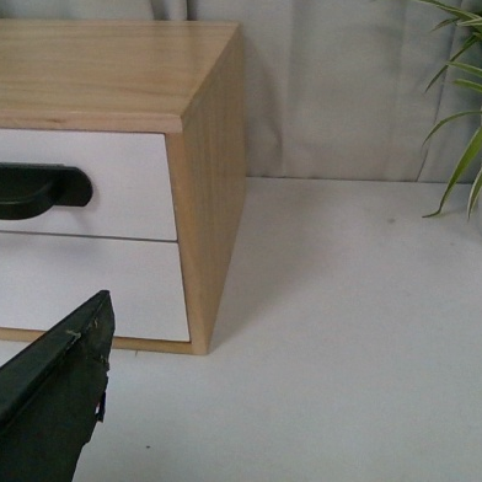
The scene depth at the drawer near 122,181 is 31 centimeters.
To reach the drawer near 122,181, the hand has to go left.
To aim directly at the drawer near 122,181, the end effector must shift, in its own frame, down.
